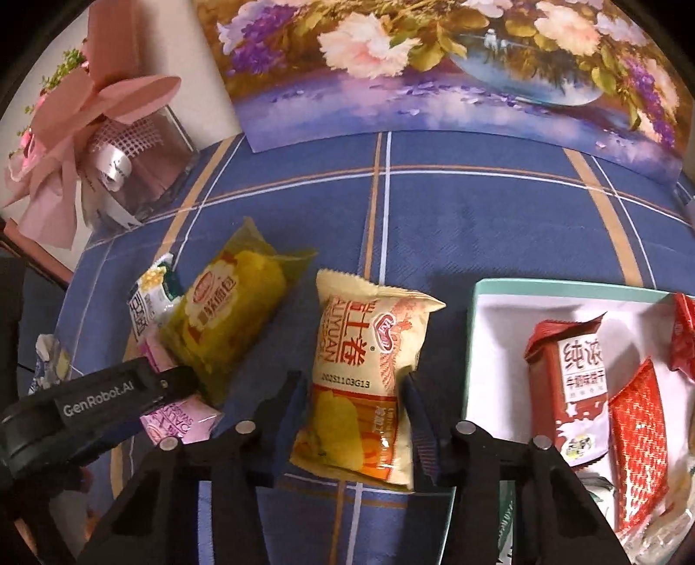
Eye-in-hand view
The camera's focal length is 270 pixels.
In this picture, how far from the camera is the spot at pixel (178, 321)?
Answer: 13.6 centimetres
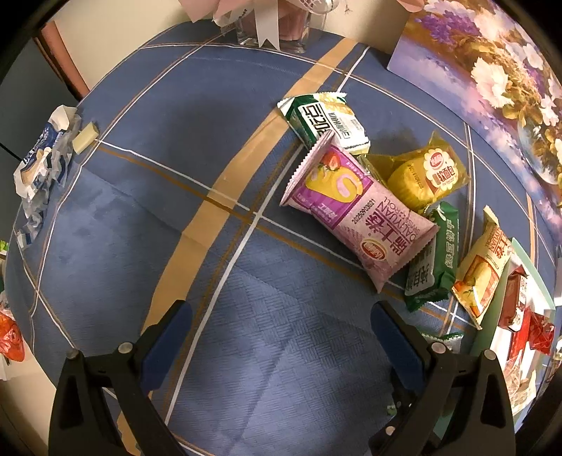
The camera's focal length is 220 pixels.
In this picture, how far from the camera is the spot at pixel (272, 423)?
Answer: 12.0 centimetres
